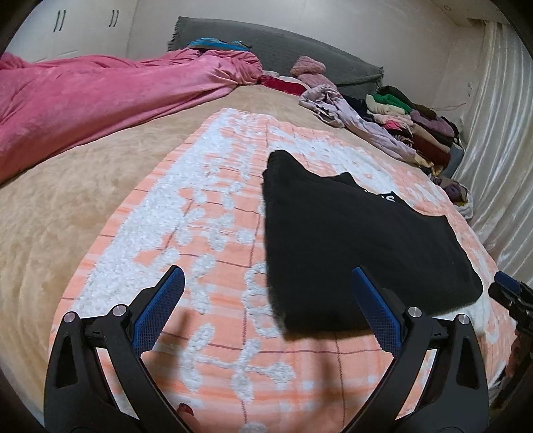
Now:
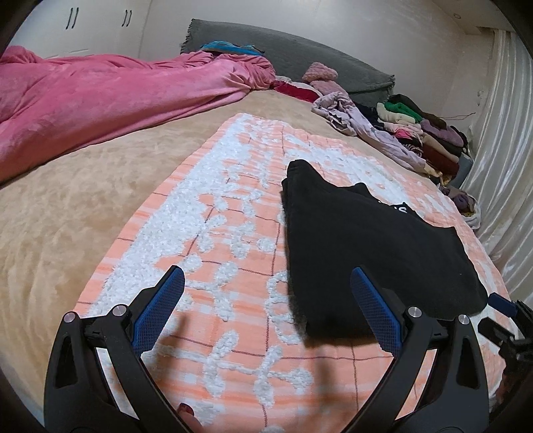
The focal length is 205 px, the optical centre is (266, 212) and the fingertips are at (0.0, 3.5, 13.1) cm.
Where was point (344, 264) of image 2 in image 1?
[330, 256]
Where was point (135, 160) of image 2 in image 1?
[119, 158]
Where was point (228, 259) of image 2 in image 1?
[206, 251]
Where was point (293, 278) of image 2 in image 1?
[273, 269]
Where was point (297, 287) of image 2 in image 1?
[278, 279]
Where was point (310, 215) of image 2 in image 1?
[290, 205]
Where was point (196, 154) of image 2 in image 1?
[178, 150]
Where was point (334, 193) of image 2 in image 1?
[318, 182]
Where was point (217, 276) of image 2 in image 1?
[194, 269]
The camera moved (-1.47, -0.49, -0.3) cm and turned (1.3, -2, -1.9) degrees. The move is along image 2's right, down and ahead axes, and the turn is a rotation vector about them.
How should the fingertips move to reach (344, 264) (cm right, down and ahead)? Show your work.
Match in image 1: (330, 256)
Lens distortion: too large to triangulate
Depth ≈ 18.3 cm
Right of the camera ≈ 7.5 cm
Down from the camera ≈ 5.1 cm
From the fingertips = (right, down, depth) - fingertips = (7.5, 5.1, 18.3) - (0.0, 3.5, 13.1) = (7.5, 1.6, 5.2) cm
Between the fingers? no
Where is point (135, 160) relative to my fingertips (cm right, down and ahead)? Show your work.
Match in image 1: (119, 158)
Lens distortion: too large to triangulate
Depth ≈ 26.2 cm
Right of the camera ≈ -20.3 cm
Down from the camera ≈ -8.0 cm
From the fingertips = (right, down, depth) - fingertips = (-20.3, -8.0, 26.2) - (0.0, 3.5, 13.1) = (-20.3, -11.5, 13.1) cm
Between the fingers? no
